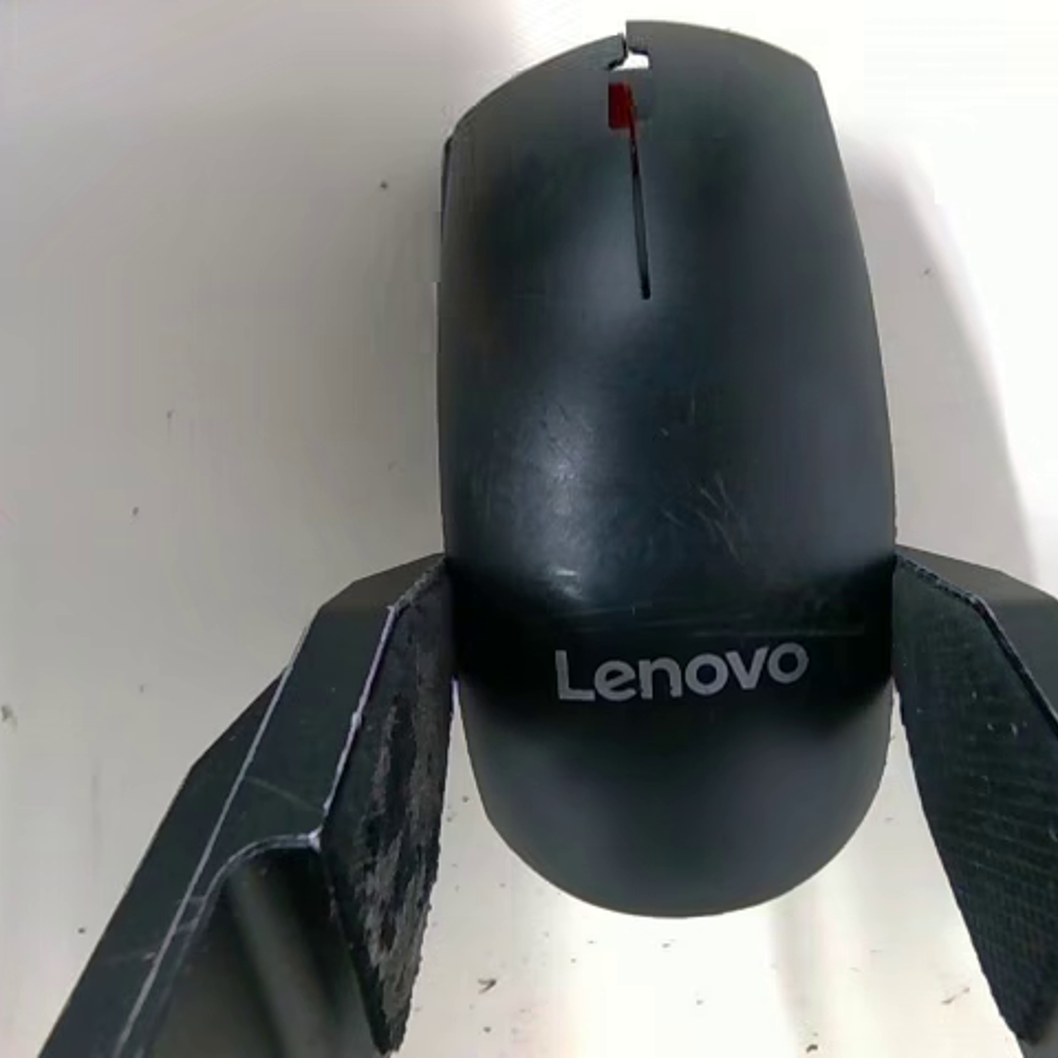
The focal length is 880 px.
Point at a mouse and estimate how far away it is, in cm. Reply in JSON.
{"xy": [666, 479], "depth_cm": 8.9}
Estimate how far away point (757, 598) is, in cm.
8.7
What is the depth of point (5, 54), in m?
0.153
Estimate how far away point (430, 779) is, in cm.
8.1
